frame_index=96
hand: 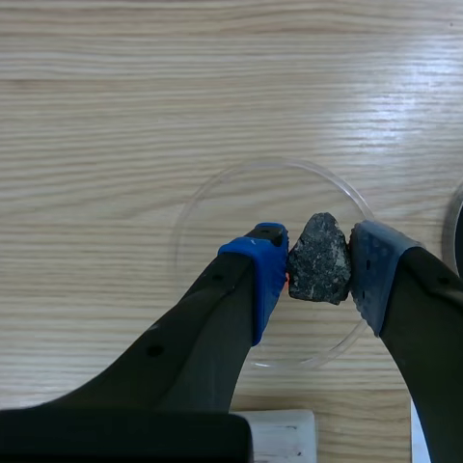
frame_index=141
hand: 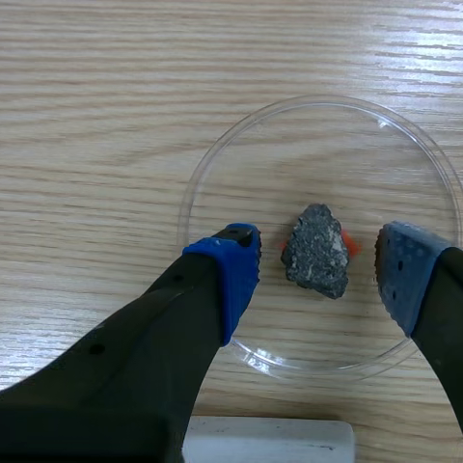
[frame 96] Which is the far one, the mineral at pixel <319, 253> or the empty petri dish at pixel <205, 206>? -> empty petri dish
